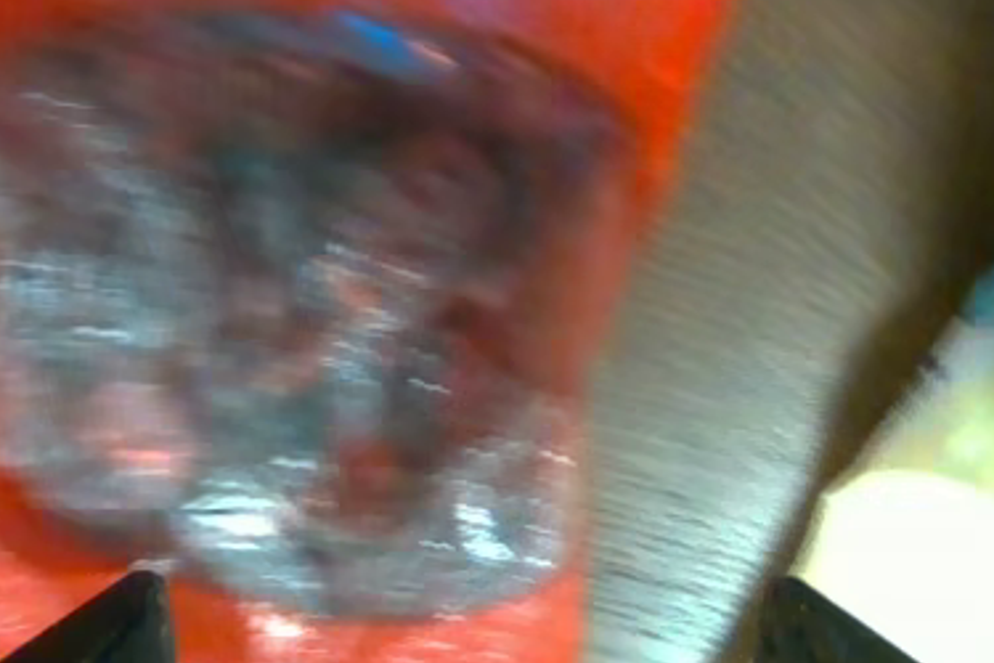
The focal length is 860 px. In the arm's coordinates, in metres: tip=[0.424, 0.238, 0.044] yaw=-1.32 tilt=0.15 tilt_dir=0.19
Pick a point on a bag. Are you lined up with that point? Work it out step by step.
Bag: at (287, 70)
Where the gripper would land: (457, 436)
Error right in the picture ≈ -0.023 m
Error up in the picture ≈ 0.058 m
Picture right, in the arm's axes = (cos(yaw), sin(yaw)) = (cos(-1.32), sin(-1.32)) = (0.248, -0.969)
Picture up, in the arm's axes = (-sin(yaw), cos(yaw)) = (0.969, 0.248)
Move = error right * picture right + error up * picture up = -0.023 * (0.248, -0.969) + 0.058 * (0.969, 0.248) = (0.050, 0.037) m
Target = tip + move = (0.424, 0.238) + (0.050, 0.037) = (0.474, 0.275) m
Length of the move = sqrt(0.050^2 + 0.037^2) = 0.062 m
Lined up (within 0.02 m)? 0.062 >= 0.02, so no
